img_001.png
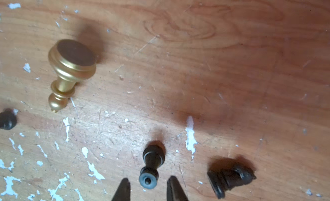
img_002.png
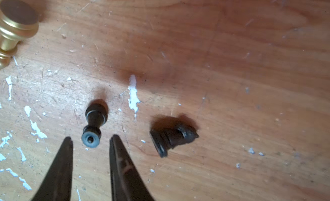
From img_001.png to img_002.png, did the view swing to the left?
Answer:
no
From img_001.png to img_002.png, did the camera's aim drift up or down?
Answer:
down
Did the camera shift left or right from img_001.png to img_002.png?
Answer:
right
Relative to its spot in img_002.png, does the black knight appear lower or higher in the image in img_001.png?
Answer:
lower
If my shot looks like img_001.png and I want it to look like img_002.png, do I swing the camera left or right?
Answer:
right
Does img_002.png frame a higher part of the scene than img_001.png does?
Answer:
no
